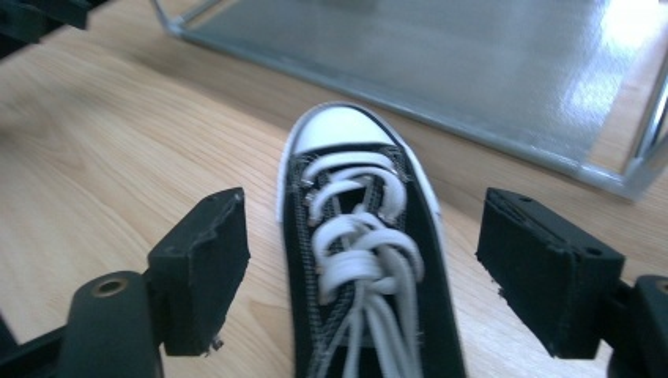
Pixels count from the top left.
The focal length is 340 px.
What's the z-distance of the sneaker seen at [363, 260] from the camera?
roughly 11.9 cm

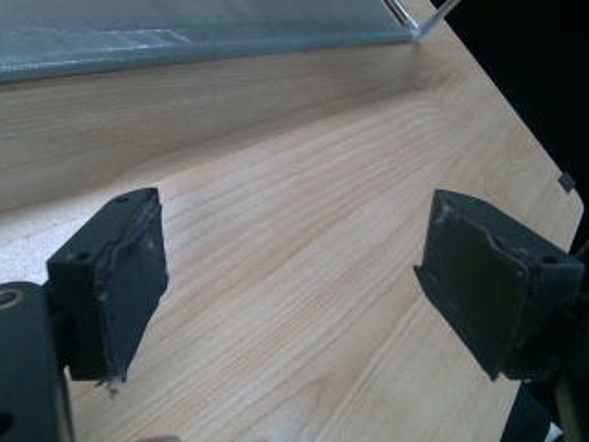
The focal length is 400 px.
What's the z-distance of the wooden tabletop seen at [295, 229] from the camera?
roughly 21.7 cm

